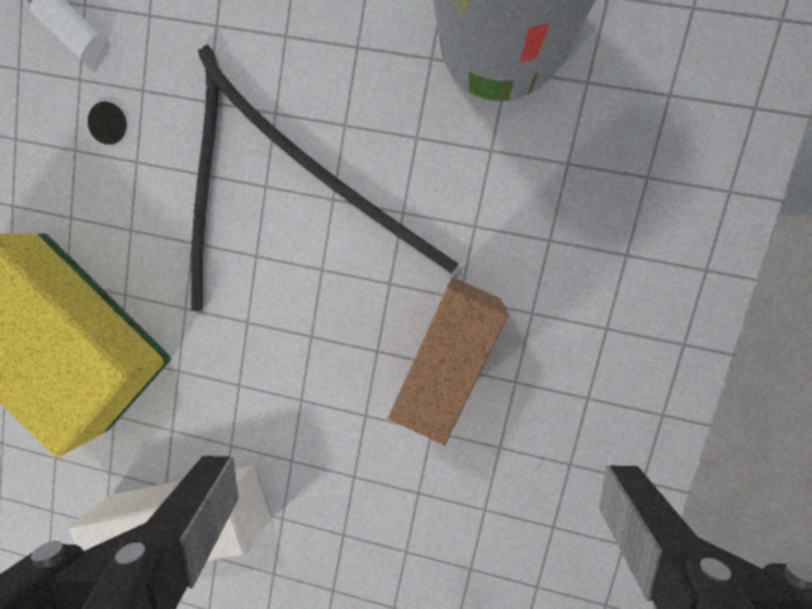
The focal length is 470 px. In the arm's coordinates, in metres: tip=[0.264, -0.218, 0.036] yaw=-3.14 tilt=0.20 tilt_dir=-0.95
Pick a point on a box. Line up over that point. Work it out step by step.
Box: pixel (449, 360)
Spot straight below the gripper: (441, 371)
Offset right in the picture ≈ 0.003 m
Offset up in the picture ≈ 0.005 m
Picture right, in the arm's axes = (cos(yaw), sin(yaw)) = (cos(-3.14), sin(-3.14)) = (-1.000, -0.002)
Picture up, in the arm's axes = (-sin(yaw), cos(yaw)) = (0.002, -1.000)
Move = offset right · picture right + offset up · picture up = 0.003 · (-1.000, -0.002) + 0.005 · (0.002, -1.000) = (-0.003, -0.005) m
Goal = tip + move = (0.264, -0.218) + (-0.003, -0.005) = (0.261, -0.223) m
Distance to move = √((-0.003)² + (-0.005)²) = 0.006 m
Lined up to begin with (within 0.02 m)? 0.006 < 0.02, so yes
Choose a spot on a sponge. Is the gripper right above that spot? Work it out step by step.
Sponge: pixel (66, 347)
Spot straight below the gripper: (441, 371)
Offset right in the picture ≈ -0.207 m
Offset up in the picture ≈ -0.004 m
Picture right, in the arm's axes = (cos(yaw), sin(yaw)) = (cos(-3.14), sin(-3.14)) = (-1.000, -0.002)
Picture up, in the arm's axes = (-sin(yaw), cos(yaw)) = (0.002, -1.000)
Move = offset right · picture right + offset up · picture up = -0.207 · (-1.000, -0.002) + (-0.004) · (0.002, -1.000) = (0.207, 0.004) m
Goal = tip + move = (0.264, -0.218) + (0.207, 0.004) = (0.471, -0.214) m
Distance to move = √(0.207² + 0.004²) = 0.207 m
Lined up (within 0.02 m)? 0.207 ≥ 0.02, so no
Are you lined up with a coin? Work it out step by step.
Coin: pixel (107, 122)
Spot straight below the gripper: (441, 371)
Offset right in the picture ≈ -0.204 m
Offset up in the picture ≈ 0.122 m
Picture right, in the arm's axes = (cos(yaw), sin(yaw)) = (cos(-3.14), sin(-3.14)) = (-1.000, -0.002)
Picture up, in the arm's axes = (-sin(yaw), cos(yaw)) = (0.002, -1.000)
Move = offset right · picture right + offset up · picture up = -0.204 · (-1.000, -0.002) + 0.122 · (0.002, -1.000) = (0.204, -0.122) m
Goal = tip + move = (0.264, -0.218) + (0.204, -0.122) = (0.468, -0.340) m
Distance to move = √(0.204² + (-0.122)²) = 0.238 m
Lined up (within 0.02 m)? 0.238 ≥ 0.02, so no
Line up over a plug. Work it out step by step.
Plug: pixel (69, 28)
Spot straight below the gripper: (441, 371)
Offset right in the picture ≈ -0.217 m
Offset up in the picture ≈ 0.170 m
Picture right, in the arm's axes = (cos(yaw), sin(yaw)) = (cos(-3.14), sin(-3.14)) = (-1.000, -0.002)
Picture up, in the arm's axes = (-sin(yaw), cos(yaw)) = (0.002, -1.000)
Move = offset right · picture right + offset up · picture up = -0.217 · (-1.000, -0.002) + 0.170 · (0.002, -1.000) = (0.217, -0.170) m
Goal = tip + move = (0.264, -0.218) + (0.217, -0.170) = (0.481, -0.388) m
Distance to move = √(0.217² + (-0.170)²) = 0.276 m
Lined up to begin with (within 0.02 m)? 0.276 ≥ 0.02, so no
